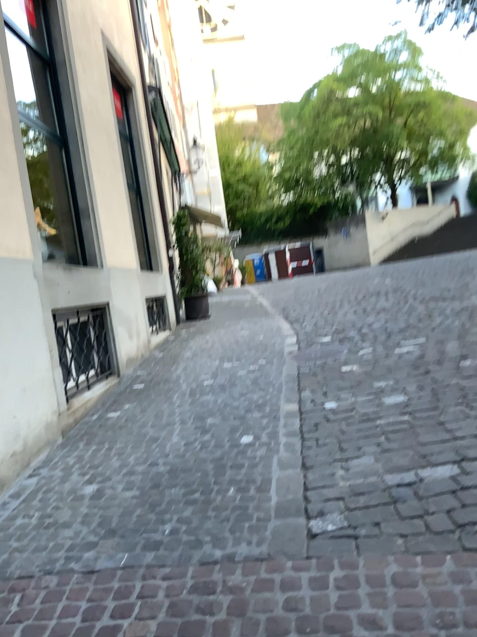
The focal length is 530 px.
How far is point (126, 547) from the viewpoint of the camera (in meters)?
2.44

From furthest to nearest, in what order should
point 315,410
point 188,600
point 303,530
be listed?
point 315,410, point 303,530, point 188,600

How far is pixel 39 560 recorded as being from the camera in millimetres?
2447

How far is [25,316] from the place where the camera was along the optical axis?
379 centimetres

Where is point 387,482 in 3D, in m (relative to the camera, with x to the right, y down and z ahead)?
(0.76, 0.87, 2.67)

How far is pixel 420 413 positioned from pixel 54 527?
92.6 inches

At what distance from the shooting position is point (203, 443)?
361 cm

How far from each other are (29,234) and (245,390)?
2220 millimetres

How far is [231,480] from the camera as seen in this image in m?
2.97

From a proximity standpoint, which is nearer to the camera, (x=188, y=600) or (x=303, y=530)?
(x=188, y=600)

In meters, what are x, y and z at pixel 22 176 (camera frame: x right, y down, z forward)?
(-1.64, -1.03, 4.03)

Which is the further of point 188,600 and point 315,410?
point 315,410

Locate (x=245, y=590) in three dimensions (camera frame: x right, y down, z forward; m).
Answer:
(0.03, 1.07, 2.03)

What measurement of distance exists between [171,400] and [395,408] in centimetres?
201

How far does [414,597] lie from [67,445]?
2.86m

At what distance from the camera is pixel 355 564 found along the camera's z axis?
2.06 metres

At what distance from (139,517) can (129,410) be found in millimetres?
2013

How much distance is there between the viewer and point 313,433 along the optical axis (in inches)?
137

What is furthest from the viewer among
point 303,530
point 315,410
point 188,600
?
point 315,410

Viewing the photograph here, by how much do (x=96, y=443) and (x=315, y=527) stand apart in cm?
210

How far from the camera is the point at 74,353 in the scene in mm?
4750

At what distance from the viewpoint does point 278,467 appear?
305 cm
